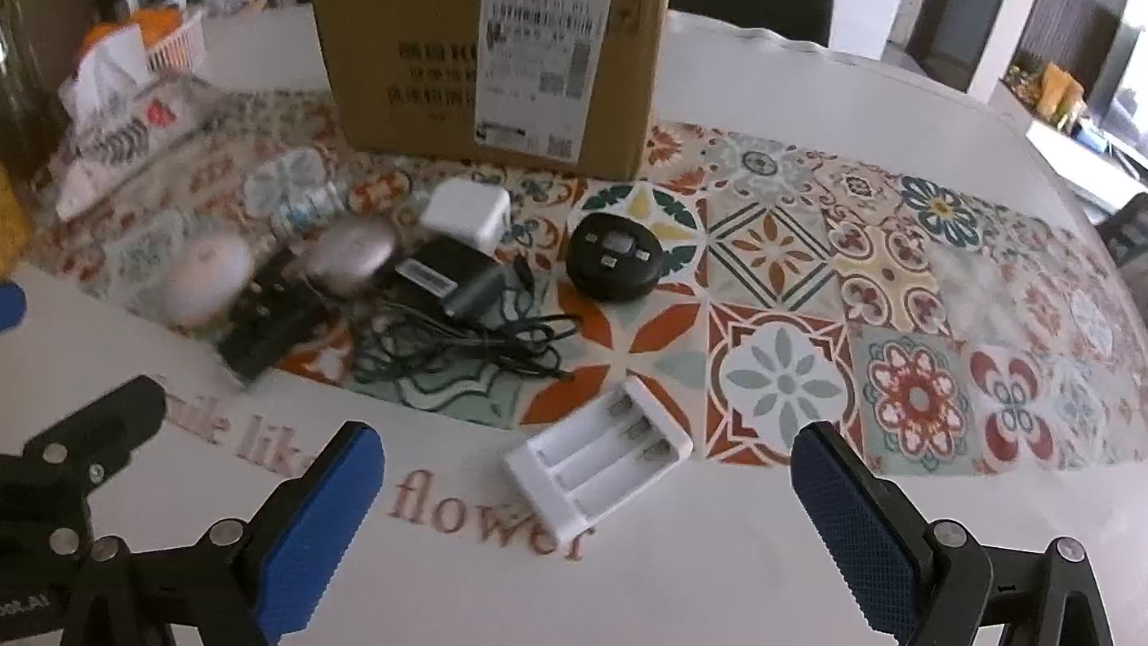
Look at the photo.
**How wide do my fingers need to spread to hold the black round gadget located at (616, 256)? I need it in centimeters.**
It's about 5.2 cm across.

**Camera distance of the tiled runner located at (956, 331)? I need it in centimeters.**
Close to 28.1 cm.

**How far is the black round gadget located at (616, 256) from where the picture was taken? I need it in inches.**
Around 10.7 in.

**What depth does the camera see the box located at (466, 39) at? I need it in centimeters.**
Approximately 27.7 cm.

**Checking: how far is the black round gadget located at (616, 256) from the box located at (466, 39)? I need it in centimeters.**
It's about 16.2 cm.

